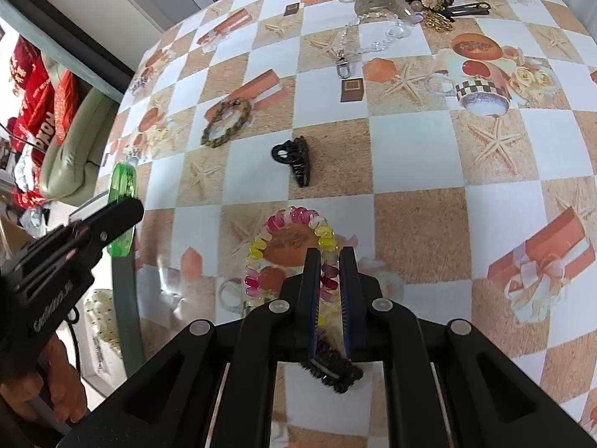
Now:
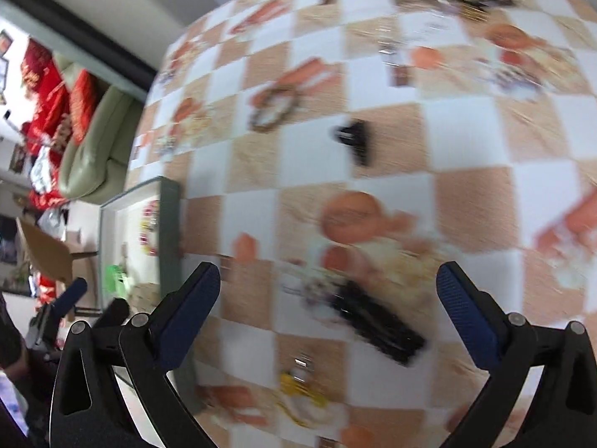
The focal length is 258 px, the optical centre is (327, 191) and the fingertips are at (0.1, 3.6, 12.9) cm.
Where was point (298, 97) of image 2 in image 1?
[248, 111]
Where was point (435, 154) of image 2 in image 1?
[380, 174]
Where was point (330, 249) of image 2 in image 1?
[267, 270]
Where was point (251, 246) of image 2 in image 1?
[197, 261]
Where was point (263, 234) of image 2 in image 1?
[208, 251]
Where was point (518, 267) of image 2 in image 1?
[468, 299]
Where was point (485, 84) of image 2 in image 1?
[443, 97]
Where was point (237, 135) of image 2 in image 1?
[191, 149]
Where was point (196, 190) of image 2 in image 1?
[151, 201]
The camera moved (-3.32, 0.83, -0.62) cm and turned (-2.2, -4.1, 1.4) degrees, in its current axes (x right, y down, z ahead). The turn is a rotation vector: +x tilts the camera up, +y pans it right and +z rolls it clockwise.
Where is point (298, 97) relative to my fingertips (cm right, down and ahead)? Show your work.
Same point in image 1: (248, 111)
Lens distortion: too large to triangulate
Estimated depth ≈ 24.8 cm
Right of the camera ≈ -3.0 cm
Down from the camera ≈ -9.5 cm
From the fingertips = (right, down, depth) − fingertips = (-3.0, -9.5, 24.8) − (0.1, 3.6, 12.9) = (-3.1, -13.1, 11.9) cm
Is that point where the fingertips would close? no
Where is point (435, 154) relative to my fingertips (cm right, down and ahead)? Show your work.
Same point in image 1: (380, 174)
Lens distortion: too large to triangulate
Estimated depth ≈ 18.6 cm
Right of the camera ≈ 8.4 cm
Down from the camera ≈ -2.8 cm
From the fingertips = (right, down, depth) − fingertips = (8.4, -2.8, 18.6) − (0.1, 3.6, 12.9) = (8.3, -6.4, 5.7) cm
Is that point where the fingertips would close? no
